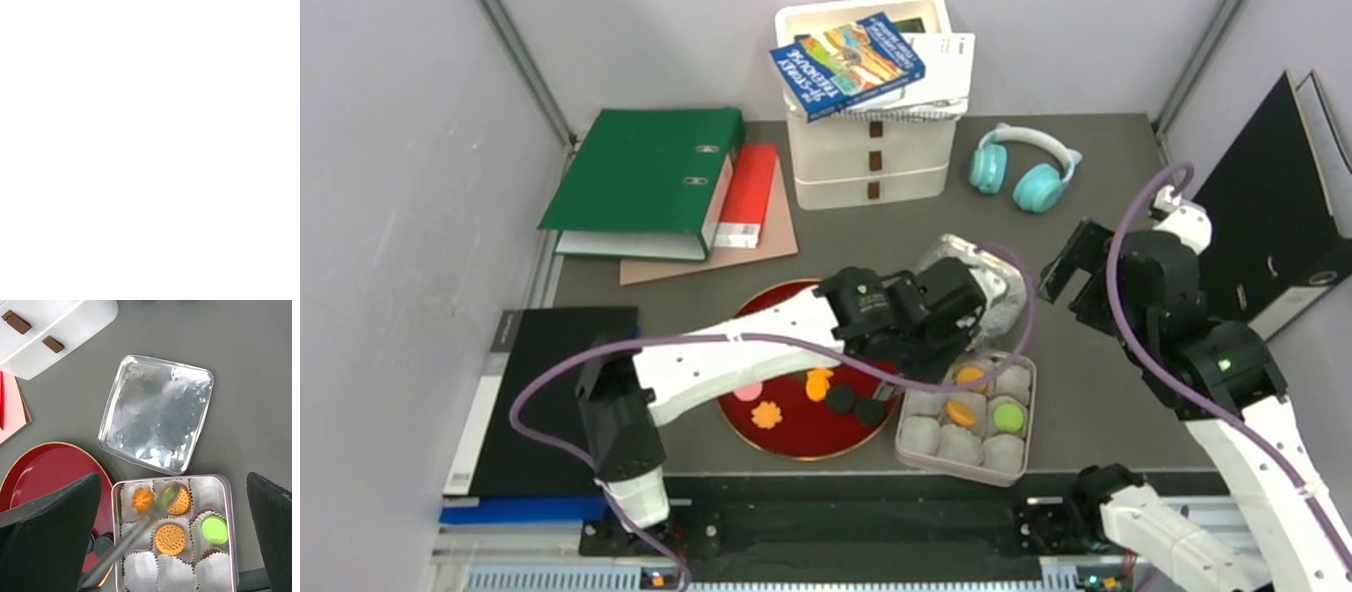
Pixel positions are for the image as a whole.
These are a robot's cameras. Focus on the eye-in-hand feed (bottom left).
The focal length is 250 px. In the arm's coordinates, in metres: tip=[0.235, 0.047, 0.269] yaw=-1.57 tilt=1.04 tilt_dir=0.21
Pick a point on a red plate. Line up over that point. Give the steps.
Red plate: pixel (49, 473)
Spot straight below the gripper: (228, 477)
Offset right in the image ≈ -0.364 m
Offset up in the image ≈ 0.006 m
Image right, in the arm's axes = (cos(yaw), sin(yaw)) = (cos(-1.57), sin(-1.57)) = (0.001, -1.000)
Image up, in the arm's axes = (-sin(yaw), cos(yaw)) = (1.000, 0.001)
Move = offset right · image right + offset up · image up = -0.364 · (0.001, -1.000) + 0.006 · (1.000, 0.001) = (0.006, 0.364) m
Goal = tip + move = (0.235, 0.047) + (0.006, 0.364) = (0.241, 0.411) m
Length of the move = √(0.006² + 0.364²) = 0.364 m
Lined up to begin with (within 0.02 m)? 0.364 ≥ 0.02, so no
